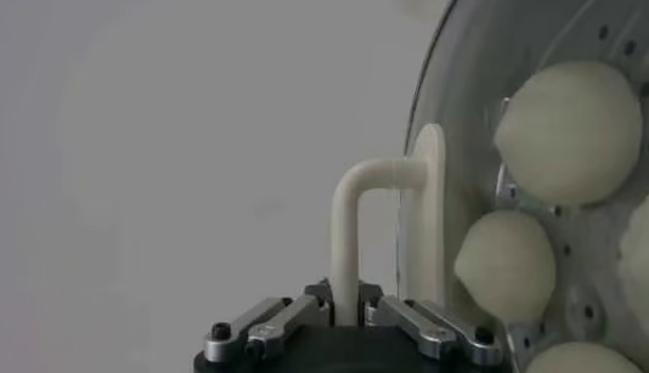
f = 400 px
If I'm looking through this camera, how far away is point (229,210)? No need to be exact.
Answer:
Measured from the camera, point (229,210) is 51 cm away.
Quick one: depth of point (258,186)? No need to be exact.
Answer:
Measured from the camera, point (258,186) is 52 cm away.
quick q: point (1,158) farther from cam than point (598,117)? Write 1 for yes and 0 for no.
Answer:
1
What's the length of the vector from point (1,158) to point (393,226)? No need to be exact.
Answer:
The straight-line distance between point (1,158) and point (393,226) is 51 cm.
How far from the camera would you say point (159,235) is? No need to be exact.
Answer:
The depth of point (159,235) is 50 cm.
Less than 40 cm between the lens and point (393,226)? Write 1 for yes and 0 for no.
Answer:
0
Estimate the real-world distance between point (229,210) and point (258,186). No need to be exact.
Answer:
As the crow flies, point (229,210) to point (258,186) is 5 cm.
Find the real distance, not the image one, between point (598,117) and point (159,235). No need to be exact.
Answer:
The vector from point (598,117) to point (159,235) has a length of 47 cm.
